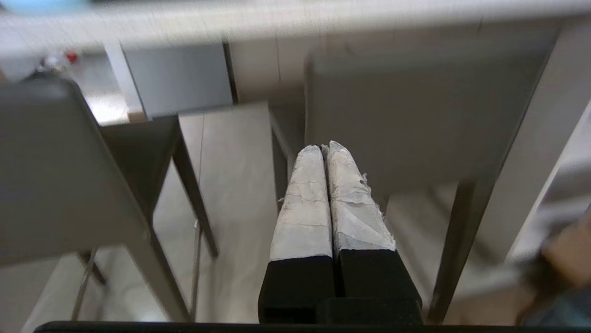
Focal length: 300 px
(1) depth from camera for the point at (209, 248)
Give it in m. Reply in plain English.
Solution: Somewhere near 1.065 m.
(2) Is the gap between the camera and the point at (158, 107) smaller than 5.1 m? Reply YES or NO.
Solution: YES
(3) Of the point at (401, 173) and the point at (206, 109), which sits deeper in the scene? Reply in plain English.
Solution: I'd go with the point at (206, 109).
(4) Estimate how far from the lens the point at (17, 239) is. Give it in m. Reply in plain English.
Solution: About 0.425 m from the camera.
